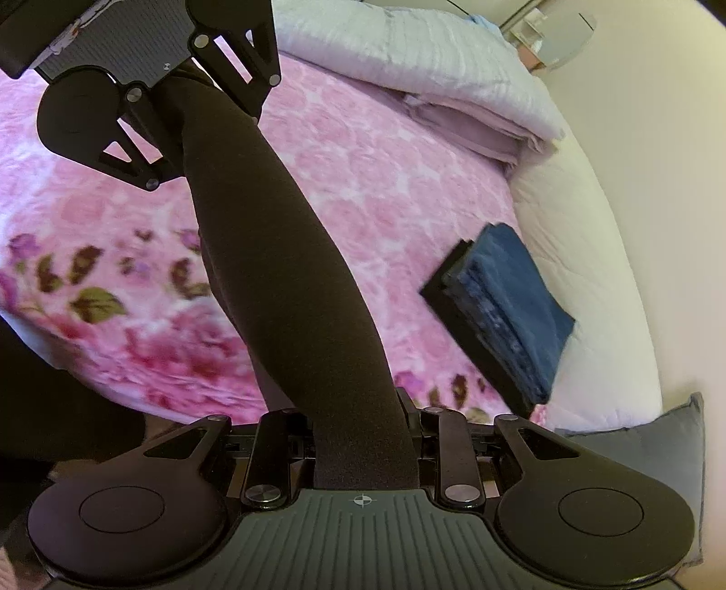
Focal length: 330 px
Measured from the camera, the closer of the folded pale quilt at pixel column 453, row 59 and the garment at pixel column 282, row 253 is the garment.
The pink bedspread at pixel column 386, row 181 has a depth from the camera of 0.724 m.
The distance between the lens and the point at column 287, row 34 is 0.677 m.
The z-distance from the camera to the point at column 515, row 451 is 0.069 m.
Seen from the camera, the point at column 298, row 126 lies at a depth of 0.662 m.
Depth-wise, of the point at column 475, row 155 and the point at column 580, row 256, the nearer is the point at column 580, row 256.
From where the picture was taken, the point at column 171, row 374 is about 0.380 m away.
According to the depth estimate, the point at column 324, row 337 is 0.089 m from the camera.
